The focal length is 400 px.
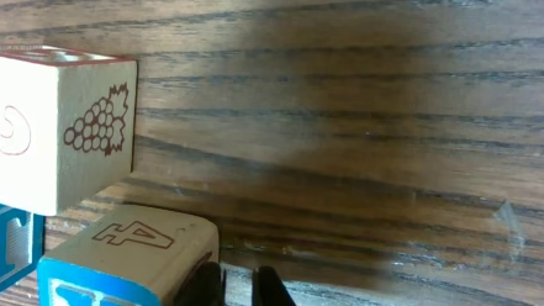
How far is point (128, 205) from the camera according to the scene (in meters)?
0.107

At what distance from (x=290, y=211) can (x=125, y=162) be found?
44 mm

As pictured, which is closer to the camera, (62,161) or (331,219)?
(62,161)

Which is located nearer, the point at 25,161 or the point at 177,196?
the point at 25,161

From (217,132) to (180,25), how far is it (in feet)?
0.089

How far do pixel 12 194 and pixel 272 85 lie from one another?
0.060 m

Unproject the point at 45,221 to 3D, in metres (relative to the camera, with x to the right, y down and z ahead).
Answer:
(-0.069, 0.021, 0.117)

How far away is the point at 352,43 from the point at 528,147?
0.042m

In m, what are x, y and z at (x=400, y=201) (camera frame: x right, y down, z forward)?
(0.029, 0.011, 0.093)

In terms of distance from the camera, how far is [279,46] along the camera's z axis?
90mm

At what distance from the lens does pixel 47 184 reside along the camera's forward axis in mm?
77

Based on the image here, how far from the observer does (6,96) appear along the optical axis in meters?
0.073

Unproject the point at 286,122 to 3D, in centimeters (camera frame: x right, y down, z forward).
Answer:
(0.3, -0.7, 9.4)

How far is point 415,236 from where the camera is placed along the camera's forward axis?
95 millimetres

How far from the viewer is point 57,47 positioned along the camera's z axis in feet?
0.334

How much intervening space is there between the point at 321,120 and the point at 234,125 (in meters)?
0.021

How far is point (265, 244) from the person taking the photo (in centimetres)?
10.3

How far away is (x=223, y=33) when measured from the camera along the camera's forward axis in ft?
0.301

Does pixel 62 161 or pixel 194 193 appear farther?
pixel 194 193

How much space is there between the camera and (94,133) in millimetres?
86

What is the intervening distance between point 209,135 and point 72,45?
0.044 m
